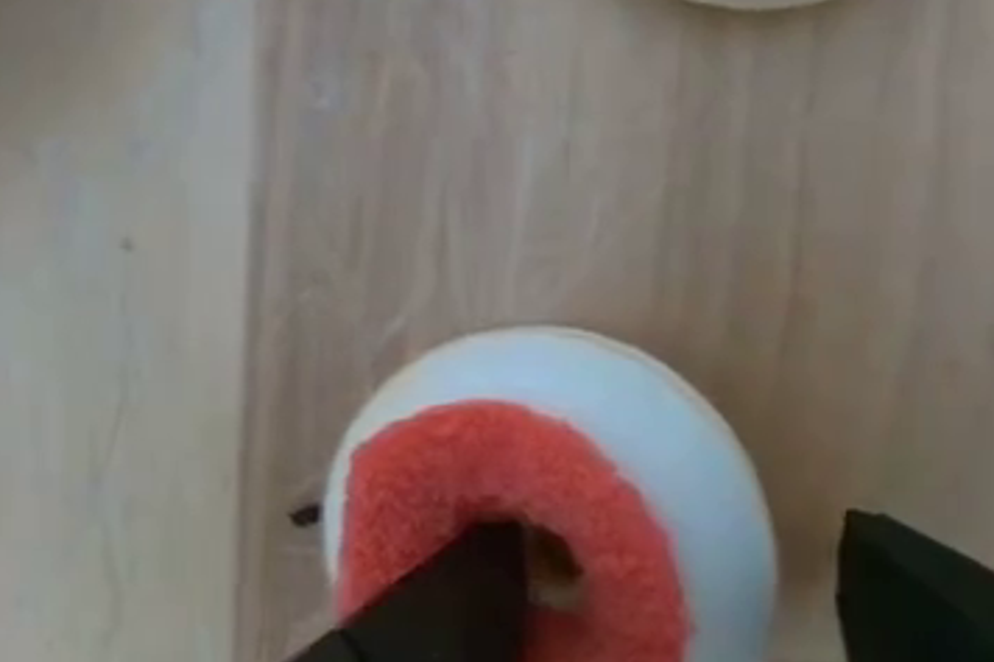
What's the camera's distance to the tiny red donut at pixel (554, 540)? No need to be exact. Say it as you would aloud. Nine centimetres.
In the photo, does the tiny red donut at pixel (554, 540) appear to the left of the hand? Yep.
